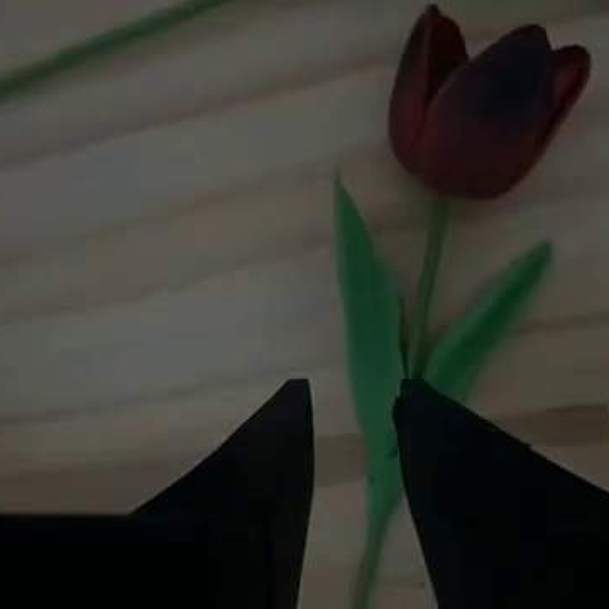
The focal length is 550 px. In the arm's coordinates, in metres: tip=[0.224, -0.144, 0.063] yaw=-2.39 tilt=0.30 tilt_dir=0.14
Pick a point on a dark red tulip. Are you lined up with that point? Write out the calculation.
Dark red tulip: pixel (481, 104)
Spot straight below the gripper: (393, 324)
Offset right in the image: about 0.022 m
Offset up in the image: about 0.063 m
Image right, in the arm's axes = (cos(yaw), sin(yaw)) = (cos(-2.39), sin(-2.39)) = (-0.731, -0.683)
Image up, in the arm's axes = (-sin(yaw), cos(yaw)) = (0.683, -0.731)
Move = offset right * image right + offset up * image up = 0.022 * (-0.731, -0.683) + 0.063 * (0.683, -0.731) = (0.027, -0.061) m
Goal = tip + move = (0.224, -0.144) + (0.027, -0.061) = (0.251, -0.205) m
Distance to move = sqrt(0.027^2 + (-0.061)^2) = 0.067 m
Lined up (within 0.02 m)? 0.067 >= 0.02, so no
